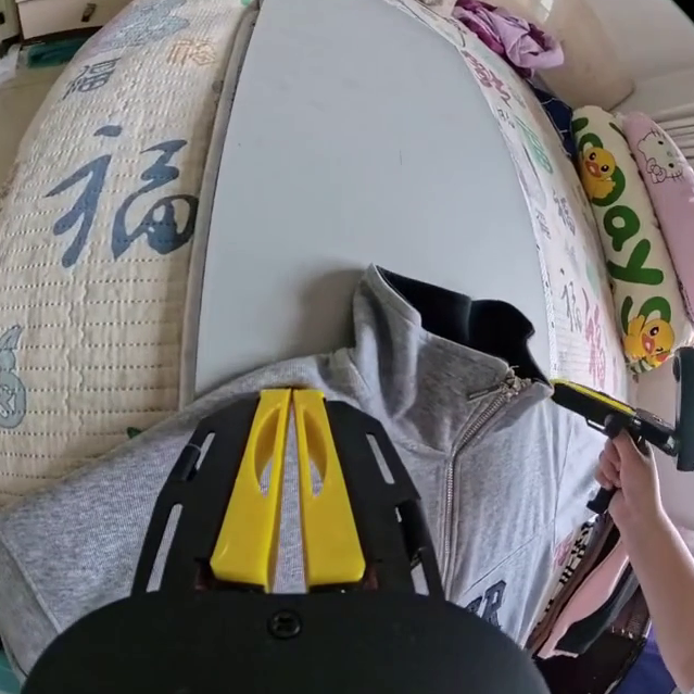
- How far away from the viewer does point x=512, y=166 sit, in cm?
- roughly 47.5 cm
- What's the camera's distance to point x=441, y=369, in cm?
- roughly 21.7 cm
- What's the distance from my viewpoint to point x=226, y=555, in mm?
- roughly 55 mm
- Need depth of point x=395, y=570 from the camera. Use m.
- roughly 0.057 m
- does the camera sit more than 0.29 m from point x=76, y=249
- no
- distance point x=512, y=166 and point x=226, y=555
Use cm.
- roughly 65.8 cm
